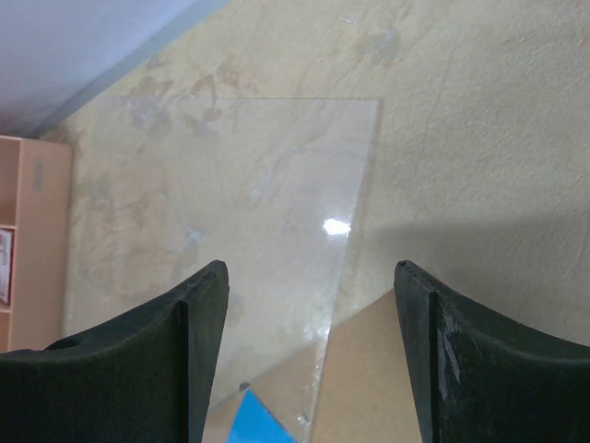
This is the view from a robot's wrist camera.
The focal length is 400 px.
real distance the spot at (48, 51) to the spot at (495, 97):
36 cm
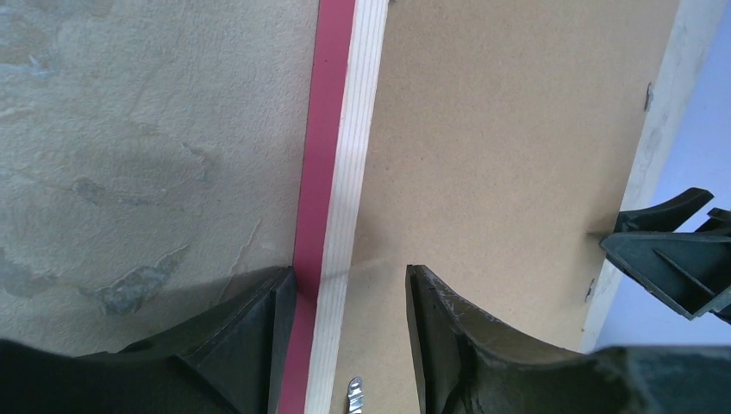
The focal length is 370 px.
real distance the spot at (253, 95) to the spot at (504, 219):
18 cm
